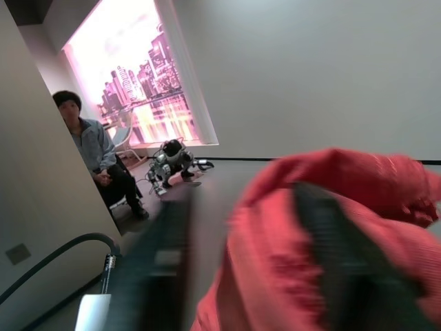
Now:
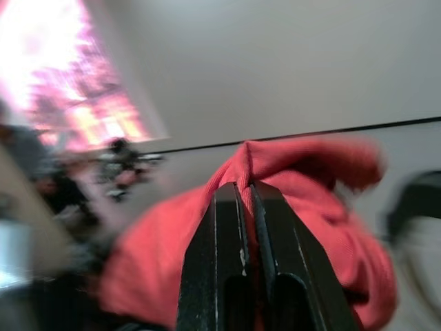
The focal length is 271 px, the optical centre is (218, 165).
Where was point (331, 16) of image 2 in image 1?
[411, 38]
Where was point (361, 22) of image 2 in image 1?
out of view
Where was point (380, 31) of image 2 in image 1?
out of view
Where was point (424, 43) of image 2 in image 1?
out of view
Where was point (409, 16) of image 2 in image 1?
out of view
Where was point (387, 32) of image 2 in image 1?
out of view
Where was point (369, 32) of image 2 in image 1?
out of view
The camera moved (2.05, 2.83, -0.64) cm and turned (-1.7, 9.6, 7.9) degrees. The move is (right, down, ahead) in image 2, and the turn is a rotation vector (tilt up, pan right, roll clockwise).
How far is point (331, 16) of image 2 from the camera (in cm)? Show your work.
Match in image 1: (411, 38)
Lens distortion: small
Corrected for the turn = (411, 38) rotated by (1.7, -9.6, -7.9) degrees = (334, 20)
Parallax in y = 20 - 16 = 4 px, too small to triangulate
Depth ~ 155.5 cm
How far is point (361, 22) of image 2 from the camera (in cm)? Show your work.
Match in image 1: out of view, so can't triangulate
Depth ~ 149.5 cm
